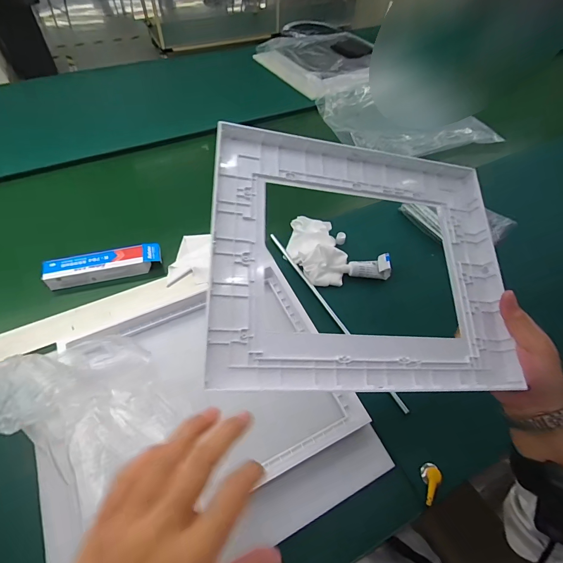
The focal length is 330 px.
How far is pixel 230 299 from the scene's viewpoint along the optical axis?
0.28 metres

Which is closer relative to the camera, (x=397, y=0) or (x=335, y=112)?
(x=335, y=112)

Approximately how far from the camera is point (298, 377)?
0.27 metres

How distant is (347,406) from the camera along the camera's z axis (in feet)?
1.40

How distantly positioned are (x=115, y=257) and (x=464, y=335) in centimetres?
51.1

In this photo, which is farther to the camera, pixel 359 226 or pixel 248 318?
pixel 359 226

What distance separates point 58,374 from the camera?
0.34 meters

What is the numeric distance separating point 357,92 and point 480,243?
72.5cm

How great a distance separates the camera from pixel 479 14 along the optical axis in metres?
1.22

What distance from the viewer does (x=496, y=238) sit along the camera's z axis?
56.3 centimetres

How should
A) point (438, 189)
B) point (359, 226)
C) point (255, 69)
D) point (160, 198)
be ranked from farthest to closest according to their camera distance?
point (255, 69) → point (160, 198) → point (359, 226) → point (438, 189)

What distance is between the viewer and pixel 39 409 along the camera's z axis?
0.31 metres

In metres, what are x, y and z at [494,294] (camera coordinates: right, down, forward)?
(0.225, 0.014, 0.347)

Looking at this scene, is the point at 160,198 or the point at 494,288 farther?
the point at 160,198

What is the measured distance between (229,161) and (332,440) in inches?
13.49

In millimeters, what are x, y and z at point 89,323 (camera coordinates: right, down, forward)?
(-293, 64, 500)

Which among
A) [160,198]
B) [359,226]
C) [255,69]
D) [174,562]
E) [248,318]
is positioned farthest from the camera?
[255,69]

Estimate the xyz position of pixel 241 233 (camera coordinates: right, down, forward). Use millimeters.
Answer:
(-37, -44, 306)

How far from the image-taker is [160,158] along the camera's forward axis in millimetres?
793

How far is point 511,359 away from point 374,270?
253mm

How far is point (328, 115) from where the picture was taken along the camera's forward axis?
34.12 inches

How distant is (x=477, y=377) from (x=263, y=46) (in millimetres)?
1150

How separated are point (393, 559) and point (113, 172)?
90.9 cm
